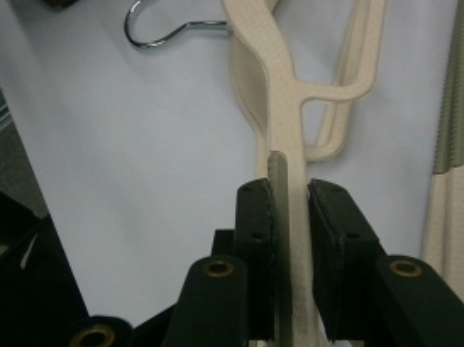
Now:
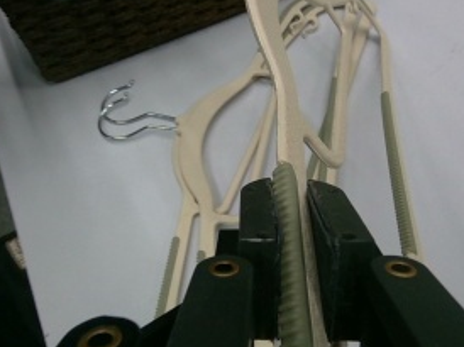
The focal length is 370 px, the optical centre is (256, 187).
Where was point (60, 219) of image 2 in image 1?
[98, 188]
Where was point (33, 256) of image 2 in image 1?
[73, 242]
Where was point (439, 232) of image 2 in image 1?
out of view
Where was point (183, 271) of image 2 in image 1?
hidden
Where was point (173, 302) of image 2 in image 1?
hidden
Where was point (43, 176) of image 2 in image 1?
[68, 134]
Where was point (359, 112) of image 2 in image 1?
out of view
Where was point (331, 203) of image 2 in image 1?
on the gripper
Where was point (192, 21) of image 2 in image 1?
out of view
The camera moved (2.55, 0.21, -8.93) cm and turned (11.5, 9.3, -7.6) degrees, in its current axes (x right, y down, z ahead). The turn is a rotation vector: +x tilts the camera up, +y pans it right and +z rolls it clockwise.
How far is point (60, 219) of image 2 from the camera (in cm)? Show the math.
Same point in image 1: (98, 188)
Lens distortion: small
With the camera's turn undone = (98, 188) rotated by (-11.5, -9.3, 7.6) degrees = (14, 239)
Disparity in x = 14 - 60 = -46 px
Pixels from centre = 14 - 256 = -242 px
Depth = (focal length · move right - pixels from centre · move ahead) / disparity = (370 · 2.55 - (-242) · (-8.93)) / (-46) = (943.5 - 2161.06) / (-46) = -1217.56 / (-46) = 26.5 cm
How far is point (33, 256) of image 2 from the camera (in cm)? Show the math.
Same point in image 1: (73, 242)
Lens distortion: small
With the camera's turn undone = (73, 242) rotated by (-11.5, -9.3, 7.6) degrees = (-33, 298)
Disparity in x = -33 - 33 = -66 px
Pixels from centre = -33 - 256 = -289 px
Depth = (focal length · move right - pixels from centre · move ahead) / disparity = (370 · 2.55 - (-289) · (-8.93)) / (-66) = (943.5 - 2580.77) / (-66) = -1637.27 / (-66) = 24.8 cm
